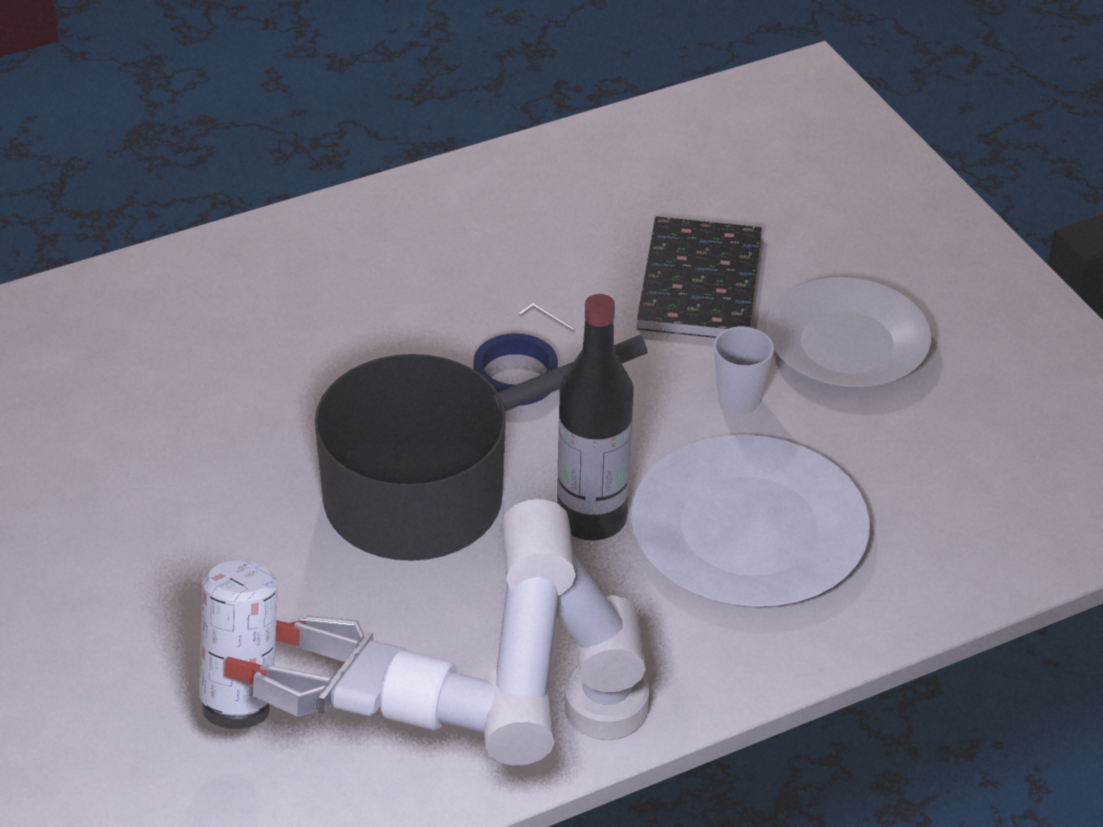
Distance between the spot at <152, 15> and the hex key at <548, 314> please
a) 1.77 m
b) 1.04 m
a
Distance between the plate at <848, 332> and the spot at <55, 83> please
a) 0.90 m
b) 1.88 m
b
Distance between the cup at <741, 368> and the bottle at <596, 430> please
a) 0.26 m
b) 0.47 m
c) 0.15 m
a
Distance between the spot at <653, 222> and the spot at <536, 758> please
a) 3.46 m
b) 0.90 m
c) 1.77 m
b
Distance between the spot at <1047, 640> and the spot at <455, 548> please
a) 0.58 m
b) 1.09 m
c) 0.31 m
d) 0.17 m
b
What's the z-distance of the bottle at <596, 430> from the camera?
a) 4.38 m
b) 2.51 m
b
